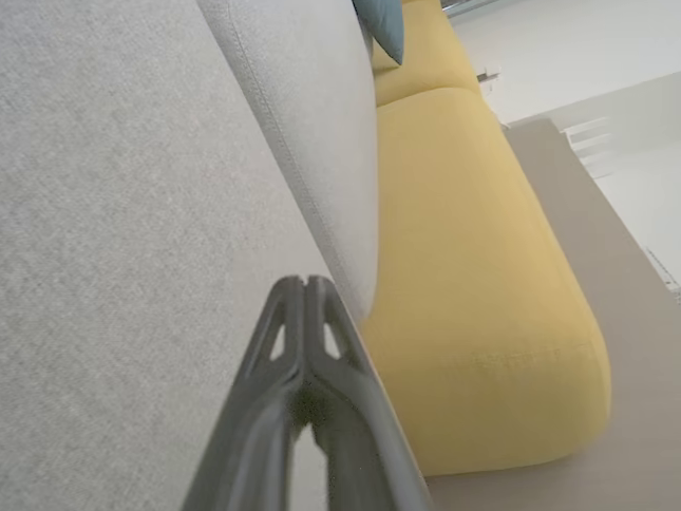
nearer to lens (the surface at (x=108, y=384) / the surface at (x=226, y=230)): The surface at (x=108, y=384).
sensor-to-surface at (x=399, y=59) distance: 1.817 m.
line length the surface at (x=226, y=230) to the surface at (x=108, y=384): 0.132 m.
